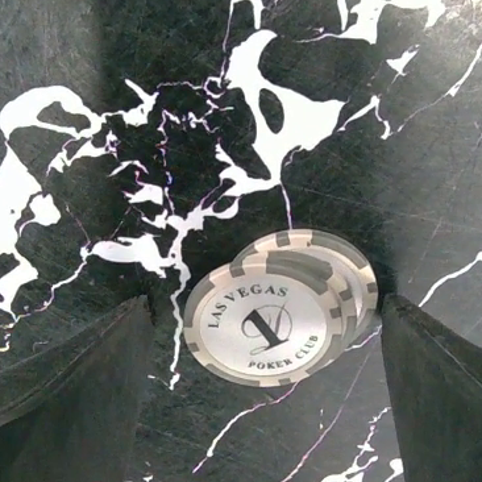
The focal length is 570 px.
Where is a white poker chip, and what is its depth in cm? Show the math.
Position in the image: (269, 316)
Endpoints: (183, 319), (354, 319)
Size in pixels = 354 - 183 = 171 px
True size ≈ 4.3 cm
Depth = focal length × true size / size in pixels = 570 × 4.3 / 171 = 14.3 cm
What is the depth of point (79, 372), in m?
0.094
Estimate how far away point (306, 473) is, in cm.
18.8
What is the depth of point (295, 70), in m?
0.119
